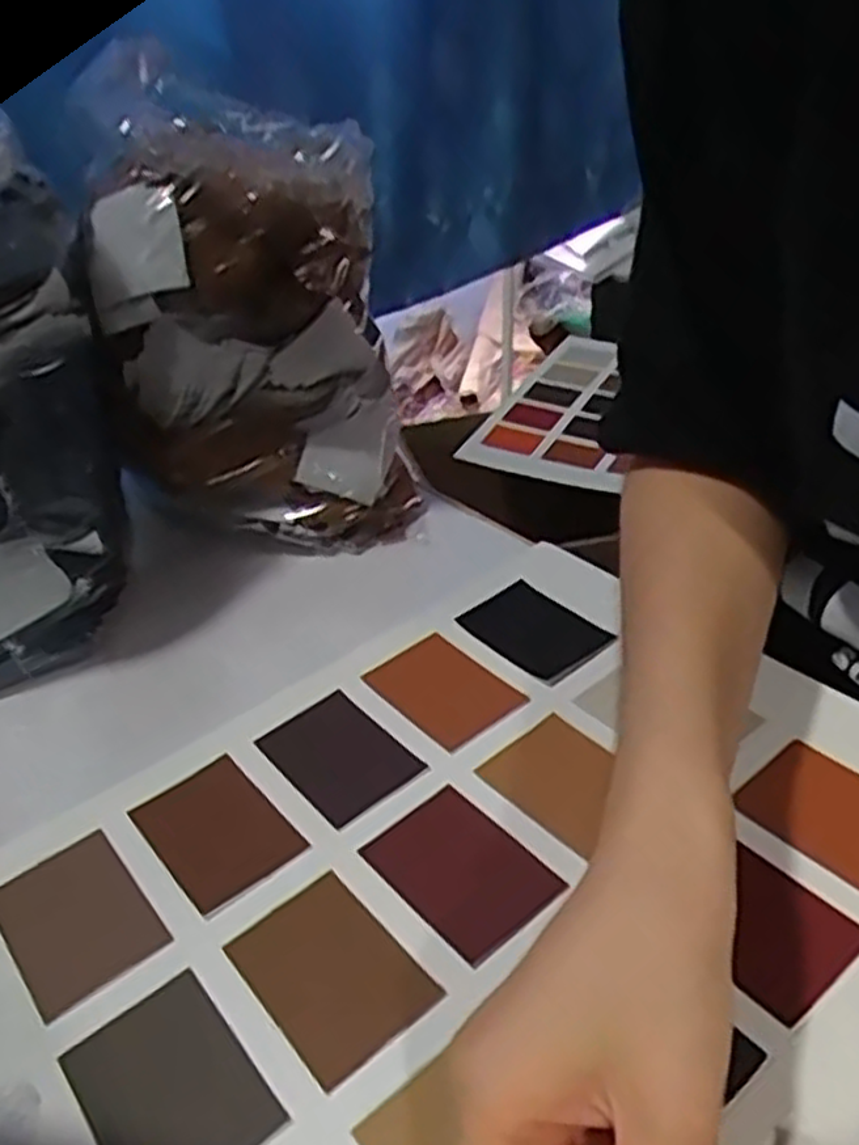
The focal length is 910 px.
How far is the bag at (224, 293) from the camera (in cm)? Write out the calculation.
Opposite edges: (155, 40), (224, 527)
Physical size ≈ 27.8 cm
Size in pixels = √((224 - 155)² + (527 - 40)²) = 492 px
Distance from the camera = focal length · physical size / size in pixels = 910 · 27.8 / 492 = 51.4 cm
